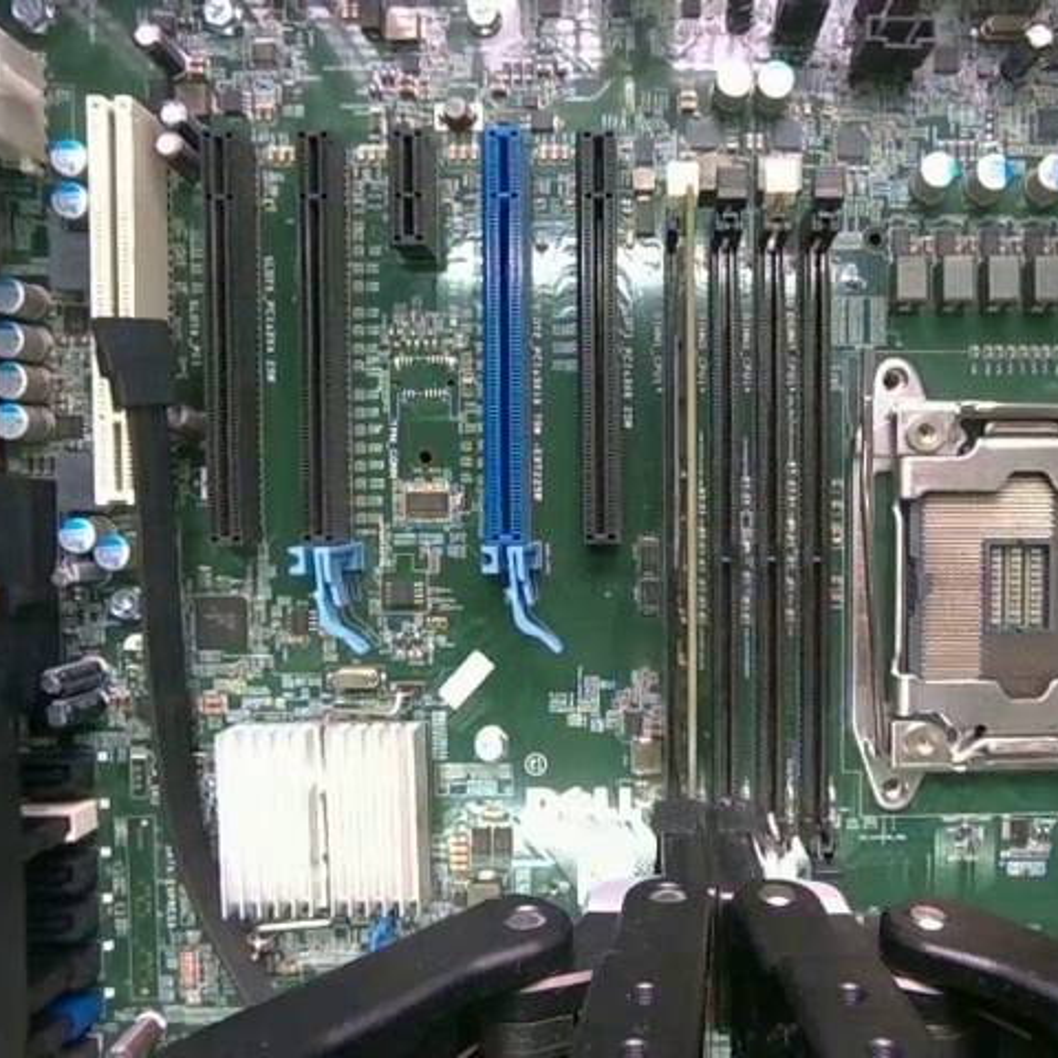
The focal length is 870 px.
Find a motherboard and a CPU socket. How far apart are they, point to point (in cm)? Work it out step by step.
Motherboard: pixel (673, 380), depth ≈ 19.7 cm
CPU socket: pixel (1017, 607), depth ≈ 19.9 cm
Gap across the image ≈ 9.5 cm
Depth gap = 19.9 - 19.7 = 0.2 cm
Total distance = sqrt(gap across the image^2 + depth gap^2) = sqrt(9.5^2 + 0.2^2) = 9.5 cm
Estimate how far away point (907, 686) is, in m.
0.197
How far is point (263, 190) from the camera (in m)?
0.195
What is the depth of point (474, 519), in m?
0.198
